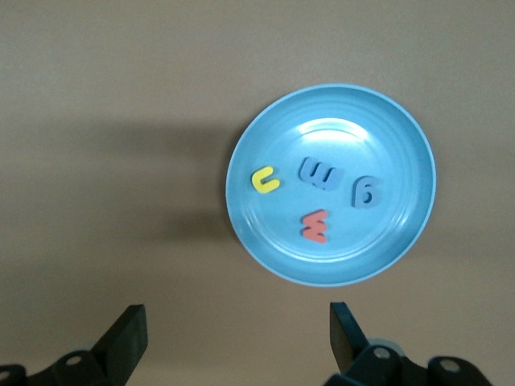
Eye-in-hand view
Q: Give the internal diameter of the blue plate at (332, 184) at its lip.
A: 188 millimetres
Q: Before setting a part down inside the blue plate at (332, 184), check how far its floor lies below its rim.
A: 21 millimetres
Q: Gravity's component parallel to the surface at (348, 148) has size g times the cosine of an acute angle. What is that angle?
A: 90°
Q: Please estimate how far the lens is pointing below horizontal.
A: 76°
